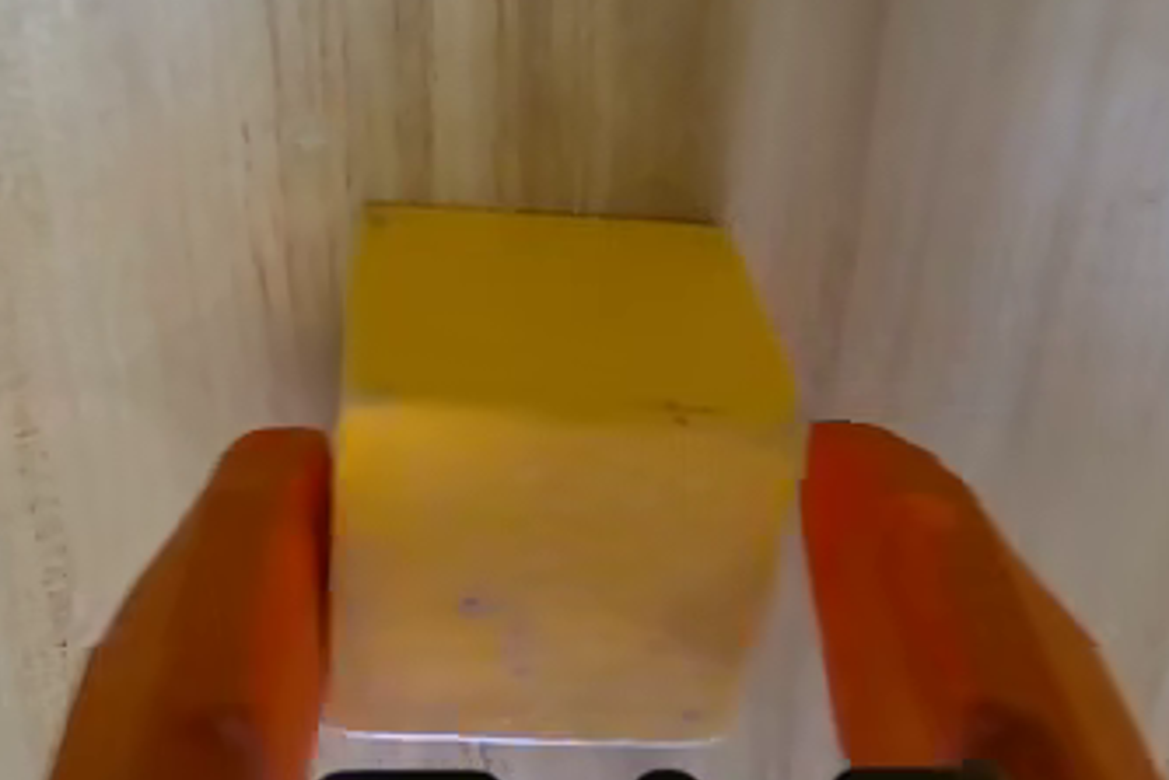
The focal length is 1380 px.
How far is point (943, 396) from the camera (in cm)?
16.3
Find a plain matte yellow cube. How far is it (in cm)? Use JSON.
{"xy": [572, 410], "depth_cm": 11.6}
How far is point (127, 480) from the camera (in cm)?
16.3
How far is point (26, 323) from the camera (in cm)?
15.1
